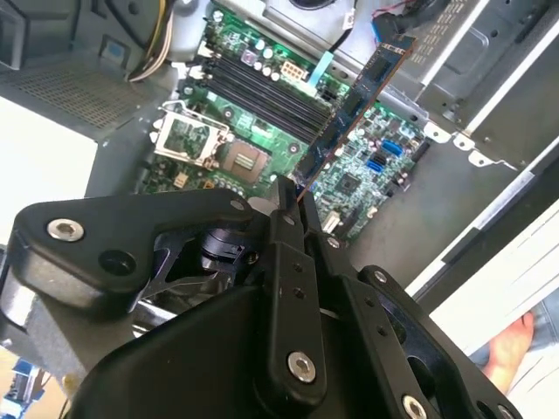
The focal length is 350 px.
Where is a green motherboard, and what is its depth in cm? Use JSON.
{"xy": [368, 174], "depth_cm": 37.2}
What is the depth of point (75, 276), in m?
0.06
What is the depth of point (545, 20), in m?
0.28
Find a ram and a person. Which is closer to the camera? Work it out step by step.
Ram: pixel (353, 100), depth ~ 14.5 cm
Person: pixel (515, 349), depth ~ 86.5 cm
Depths: 14.5 < 86.5
Closer: ram
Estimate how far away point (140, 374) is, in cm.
5.5
